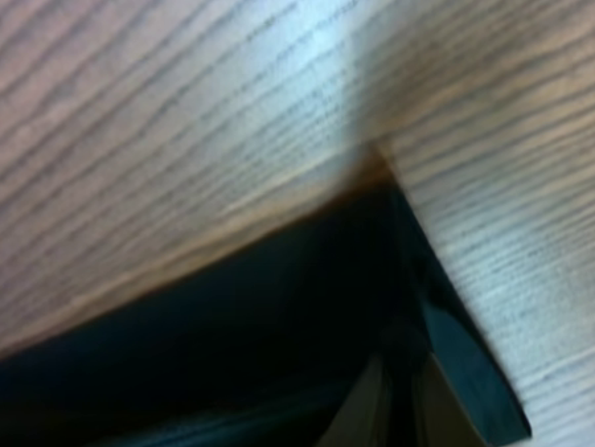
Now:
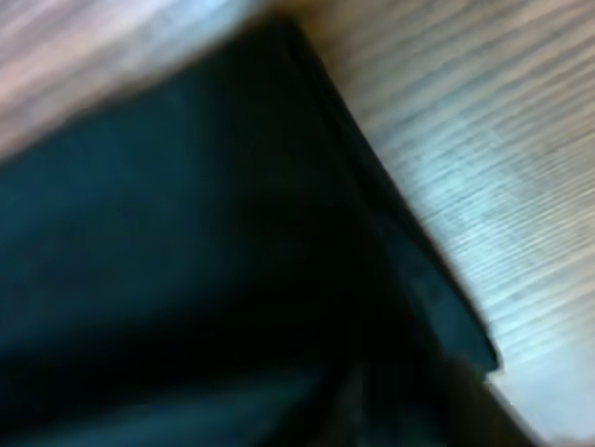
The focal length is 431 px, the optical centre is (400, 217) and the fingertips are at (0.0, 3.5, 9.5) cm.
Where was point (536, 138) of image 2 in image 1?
[557, 262]
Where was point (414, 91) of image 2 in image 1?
[475, 231]
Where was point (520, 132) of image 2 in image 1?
[546, 258]
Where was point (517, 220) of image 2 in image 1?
[545, 318]
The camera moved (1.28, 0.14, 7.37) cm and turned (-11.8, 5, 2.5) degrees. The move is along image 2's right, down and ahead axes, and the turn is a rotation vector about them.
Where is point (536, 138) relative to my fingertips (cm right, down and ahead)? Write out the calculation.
In image 1: (557, 262)
Lens distortion: small
Without the rotation = (557, 262) rotated by (11.8, -5, -2.5) degrees = (516, 167)
Parallax in y = 167 - 138 = 29 px
Pixels from centre = 167 - 217 = -50 px
Depth = (focal length * move down - pixels from centre * move ahead) / parallax = (431 * 0.14 - (-50) * 7.37) / 29 = (60.34 - (-368.5)) / 29 = 428.84 / 29 = 14.8 cm
Right of the camera = (x - centre x) * depth / focal length = (536 - 400) * 14.8 / 431 = 4.7 cm
Down from the camera = (y - centre y) * depth / focal length = (138 - 217) * 14.8 / 431 = -2.7 cm
Offset = (right, down, depth) - fingertips = (4.7, -2.7, 14.8) - (0.0, 3.5, 9.5) = (4.7, -6.2, 5.3) cm
Would closing now pinch that exact spot? no
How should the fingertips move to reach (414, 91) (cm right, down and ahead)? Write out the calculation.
In image 1: (475, 231)
Lens distortion: small
Without the rotation = (475, 231) rotated by (11.8, -5, -2.5) degrees = (436, 139)
Parallax in y = 139 - 91 = 48 px
Pixels from centre = 139 - 217 = -78 px
Depth = (focal length * move down - pixels from centre * move ahead) / parallax = (431 * 0.14 - (-78) * 7.37) / 48 = (60.34 - (-574.86)) / 48 = 635.2 / 48 = 13.2 cm
Right of the camera = (x - centre x) * depth / focal length = (414 - 400) * 13.2 / 431 = 0.4 cm
Down from the camera = (y - centre y) * depth / focal length = (91 - 217) * 13.2 / 431 = -3.9 cm
Offset = (right, down, depth) - fingertips = (0.4, -3.9, 13.2) - (0.0, 3.5, 9.5) = (0.4, -7.4, 3.7) cm
Would closing now pinch that exact spot? no
